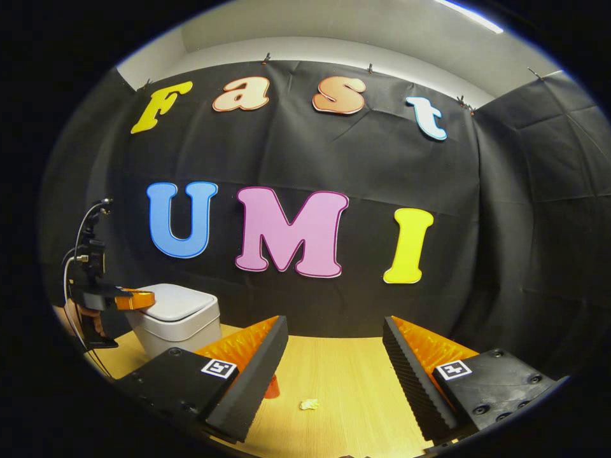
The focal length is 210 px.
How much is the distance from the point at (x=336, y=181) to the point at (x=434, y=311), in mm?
about 702 mm
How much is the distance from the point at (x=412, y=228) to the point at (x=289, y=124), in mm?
about 598 mm
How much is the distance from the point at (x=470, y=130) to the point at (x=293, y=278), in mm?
about 1167 mm
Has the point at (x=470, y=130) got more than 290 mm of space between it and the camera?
yes
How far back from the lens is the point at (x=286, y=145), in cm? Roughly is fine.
about 63 cm
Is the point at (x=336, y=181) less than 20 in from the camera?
no
